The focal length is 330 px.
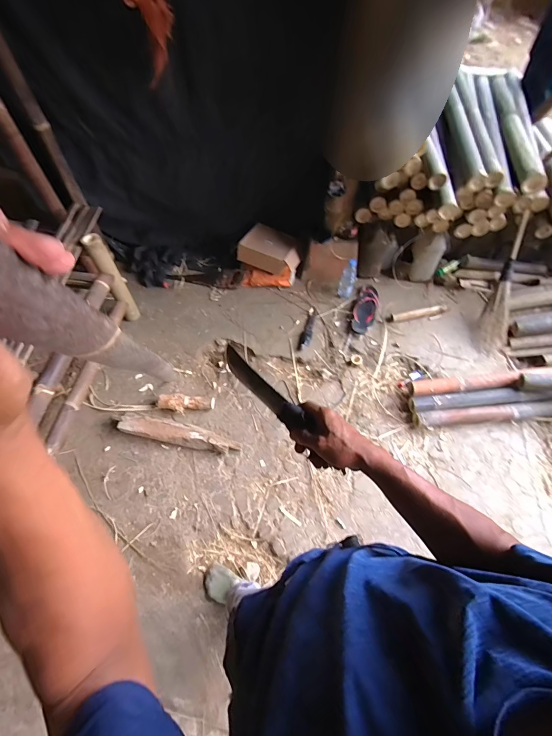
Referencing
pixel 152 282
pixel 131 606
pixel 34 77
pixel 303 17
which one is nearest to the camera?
pixel 131 606

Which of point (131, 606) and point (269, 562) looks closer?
point (131, 606)

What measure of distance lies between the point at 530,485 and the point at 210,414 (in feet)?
4.53

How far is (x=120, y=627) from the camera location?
25.8 centimetres

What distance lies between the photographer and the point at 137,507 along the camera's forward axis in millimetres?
1322

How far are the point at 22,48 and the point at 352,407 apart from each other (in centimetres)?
186.0

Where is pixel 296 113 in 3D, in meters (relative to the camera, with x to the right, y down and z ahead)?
(0.081, -1.022, 1.340)

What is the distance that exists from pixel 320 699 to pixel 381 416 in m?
1.38

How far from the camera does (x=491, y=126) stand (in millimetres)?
1388

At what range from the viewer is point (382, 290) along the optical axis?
71.24 inches

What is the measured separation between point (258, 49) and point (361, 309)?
3.646ft

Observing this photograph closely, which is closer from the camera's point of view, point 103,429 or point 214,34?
point 214,34

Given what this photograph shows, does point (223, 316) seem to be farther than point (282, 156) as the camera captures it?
Yes

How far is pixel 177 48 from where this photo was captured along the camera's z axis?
3.877ft

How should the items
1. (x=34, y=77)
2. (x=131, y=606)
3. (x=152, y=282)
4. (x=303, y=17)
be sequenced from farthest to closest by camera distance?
(x=152, y=282), (x=34, y=77), (x=303, y=17), (x=131, y=606)

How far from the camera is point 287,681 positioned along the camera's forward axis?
0.798 ft

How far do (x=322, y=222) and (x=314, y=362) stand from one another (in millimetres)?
682

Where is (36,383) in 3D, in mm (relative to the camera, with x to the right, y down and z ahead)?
(-858, 55, 1196)

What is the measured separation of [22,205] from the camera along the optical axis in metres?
1.62

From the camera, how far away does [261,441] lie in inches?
57.36

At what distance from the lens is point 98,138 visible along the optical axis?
149.8 cm

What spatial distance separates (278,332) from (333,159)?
803 millimetres

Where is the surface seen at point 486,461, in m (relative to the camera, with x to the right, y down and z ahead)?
(0.877, 0.390, 1.394)
